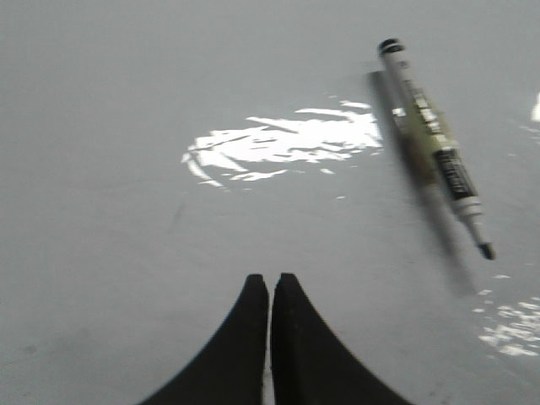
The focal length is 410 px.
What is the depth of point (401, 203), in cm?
23.8
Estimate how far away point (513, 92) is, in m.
0.285
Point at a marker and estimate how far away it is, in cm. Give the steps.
Position in the image: (424, 124)
Edge pixels: (379, 45), (495, 253)
Size in the image = √((495 − 379)² + (253 − 45)²) = 238 px
Actual size ≈ 14.1 cm
Distance from the camera = focal length × actual size / size in the image = 410 × 14.1 / 238 = 24.3 cm
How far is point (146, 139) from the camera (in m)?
0.231
